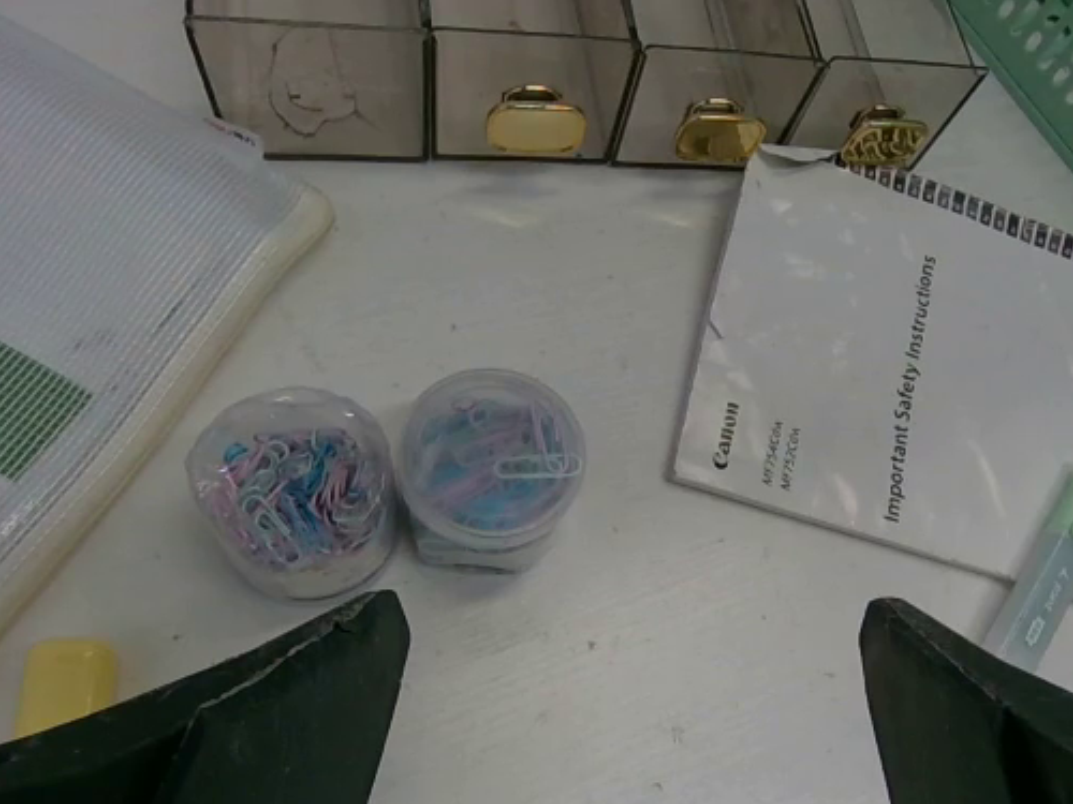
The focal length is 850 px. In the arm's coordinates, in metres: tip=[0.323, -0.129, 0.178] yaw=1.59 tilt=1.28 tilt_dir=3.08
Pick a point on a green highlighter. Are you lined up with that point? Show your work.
Green highlighter: at (1069, 543)
Where the gripper would land if it went straight down: (527, 736)
Error right in the image ~ 0.219 m
Error up in the image ~ 0.085 m
Image right, in the arm's axes = (cos(yaw), sin(yaw)) = (cos(1.59), sin(1.59)) = (-0.019, 1.000)
Image up, in the arm's axes = (-sin(yaw), cos(yaw)) = (-1.000, -0.019)
Move = error right * image right + error up * image up = 0.219 * (-0.019, 1.000) + 0.085 * (-1.000, -0.019) = (-0.089, 0.217) m
New position = tip + move = (0.323, -0.129) + (-0.089, 0.217) = (0.234, 0.088) m
Distance to move = sqrt((-0.089)**2 + 0.217**2) = 0.235 m
Lined up (within 0.02 m)? 0.235 >= 0.02, so no
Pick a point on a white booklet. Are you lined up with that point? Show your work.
White booklet: at (921, 352)
Where the gripper would land if it went straight down: (527, 736)
Error right in the image ~ 0.163 m
Error up in the image ~ 0.174 m
Image right, in the arm's axes = (cos(yaw), sin(yaw)) = (cos(1.59), sin(1.59)) = (-0.019, 1.000)
Image up, in the arm's axes = (-sin(yaw), cos(yaw)) = (-1.000, -0.019)
Move = error right * image right + error up * image up = 0.163 * (-0.019, 1.000) + 0.174 * (-1.000, -0.019) = (-0.177, 0.160) m
New position = tip + move = (0.323, -0.129) + (-0.177, 0.160) = (0.146, 0.031) m
Distance to move = sqrt((-0.177)**2 + 0.160**2) = 0.239 m
Lined up (within 0.02 m)? 0.239 >= 0.02, so no
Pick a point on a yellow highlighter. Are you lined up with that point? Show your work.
Yellow highlighter: at (71, 672)
Where the gripper would land if it went straight down: (527, 736)
Error right in the image ~ -0.141 m
Error up in the image ~ 0.011 m
Image right, in the arm's axes = (cos(yaw), sin(yaw)) = (cos(1.59), sin(1.59)) = (-0.019, 1.000)
Image up, in the arm's axes = (-sin(yaw), cos(yaw)) = (-1.000, -0.019)
Move = error right * image right + error up * image up = -0.141 * (-0.019, 1.000) + 0.011 * (-1.000, -0.019) = (-0.008, -0.141) m
New position = tip + move = (0.323, -0.129) + (-0.008, -0.141) = (0.315, -0.270) m
Distance to move = sqrt((-0.008)**2 + (-0.141)**2) = 0.141 m
Lined up (within 0.02 m)? 0.141 >= 0.02, so no
